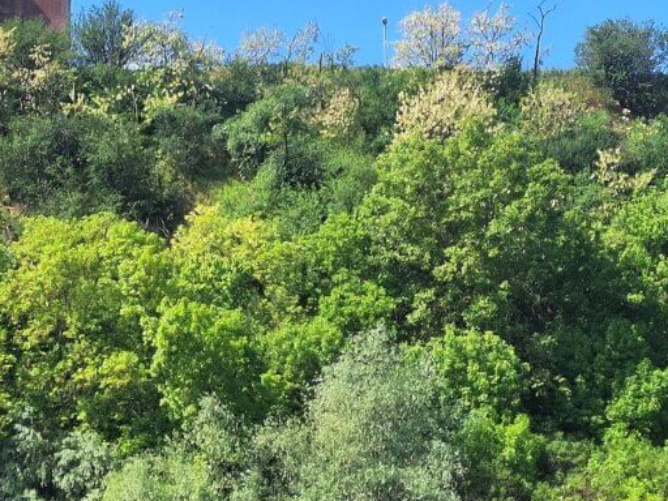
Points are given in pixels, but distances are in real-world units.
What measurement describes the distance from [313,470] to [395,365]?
5.52 meters

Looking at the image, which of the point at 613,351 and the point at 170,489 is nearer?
the point at 170,489

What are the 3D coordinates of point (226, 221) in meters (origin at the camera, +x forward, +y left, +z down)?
(69.50, 5.19, -1.41)

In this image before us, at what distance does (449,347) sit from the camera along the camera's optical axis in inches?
2312

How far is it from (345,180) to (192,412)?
26626 millimetres

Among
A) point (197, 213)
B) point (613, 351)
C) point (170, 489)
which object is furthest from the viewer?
point (197, 213)

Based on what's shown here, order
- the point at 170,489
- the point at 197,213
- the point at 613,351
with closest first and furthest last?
the point at 170,489 → the point at 613,351 → the point at 197,213

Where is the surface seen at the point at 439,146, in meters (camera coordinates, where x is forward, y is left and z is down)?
(65.29, -4.71, -4.68)

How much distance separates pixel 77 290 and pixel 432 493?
53.9 feet

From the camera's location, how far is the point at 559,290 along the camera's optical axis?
6610cm

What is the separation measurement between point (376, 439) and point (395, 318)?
446 inches

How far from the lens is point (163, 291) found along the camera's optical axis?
58.9 m

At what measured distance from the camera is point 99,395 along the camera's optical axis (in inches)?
2209

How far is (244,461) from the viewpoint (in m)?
53.8

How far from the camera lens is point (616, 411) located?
2348 inches

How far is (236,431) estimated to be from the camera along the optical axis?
54.7m

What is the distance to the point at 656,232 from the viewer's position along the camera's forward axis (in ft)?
219

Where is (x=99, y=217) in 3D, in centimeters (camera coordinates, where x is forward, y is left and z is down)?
(6306, 1031, -144)

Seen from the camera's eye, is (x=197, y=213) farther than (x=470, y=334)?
Yes

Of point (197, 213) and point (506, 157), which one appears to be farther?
point (197, 213)

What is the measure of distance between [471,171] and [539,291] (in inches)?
248

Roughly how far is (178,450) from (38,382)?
269 inches

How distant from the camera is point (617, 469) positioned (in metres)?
55.6
